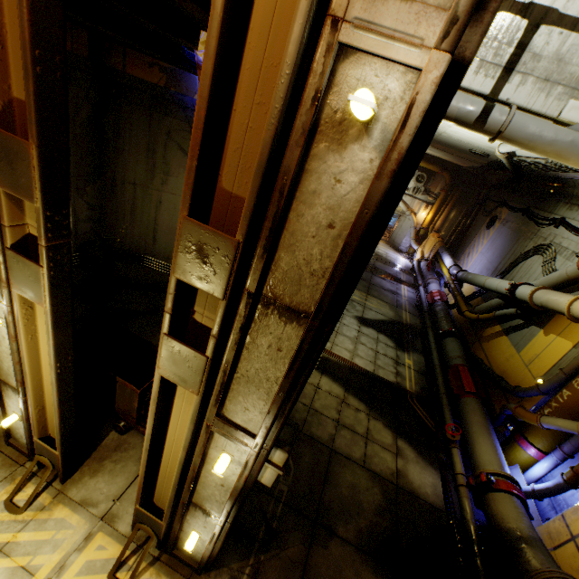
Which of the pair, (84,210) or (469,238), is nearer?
(84,210)

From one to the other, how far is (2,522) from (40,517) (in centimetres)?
41

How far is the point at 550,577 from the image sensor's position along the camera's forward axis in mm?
4297

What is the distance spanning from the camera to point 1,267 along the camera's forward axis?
285 cm

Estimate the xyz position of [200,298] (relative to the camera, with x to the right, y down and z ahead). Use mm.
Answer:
(-728, 70, 2365)

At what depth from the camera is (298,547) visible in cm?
464

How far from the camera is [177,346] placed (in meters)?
2.39

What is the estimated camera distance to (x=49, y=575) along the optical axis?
358 cm

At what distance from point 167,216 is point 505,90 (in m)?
7.57

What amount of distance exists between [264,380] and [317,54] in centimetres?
212

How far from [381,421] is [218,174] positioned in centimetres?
753

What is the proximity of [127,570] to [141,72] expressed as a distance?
8150mm

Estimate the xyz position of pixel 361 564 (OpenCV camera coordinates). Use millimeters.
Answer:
(1175, 4501, 4730)

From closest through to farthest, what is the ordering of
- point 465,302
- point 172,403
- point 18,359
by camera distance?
point 172,403, point 18,359, point 465,302

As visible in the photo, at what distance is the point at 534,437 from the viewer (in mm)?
6945

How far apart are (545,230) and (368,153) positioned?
42.3 feet

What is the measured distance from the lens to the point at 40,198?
7.55 ft

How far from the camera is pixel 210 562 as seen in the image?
391cm

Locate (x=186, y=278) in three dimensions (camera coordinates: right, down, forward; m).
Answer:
(-0.74, -0.08, 2.10)

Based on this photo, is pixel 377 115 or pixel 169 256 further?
pixel 169 256

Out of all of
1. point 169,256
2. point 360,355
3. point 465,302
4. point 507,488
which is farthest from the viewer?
point 465,302

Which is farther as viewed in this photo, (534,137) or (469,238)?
(469,238)

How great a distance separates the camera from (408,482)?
20.6 feet
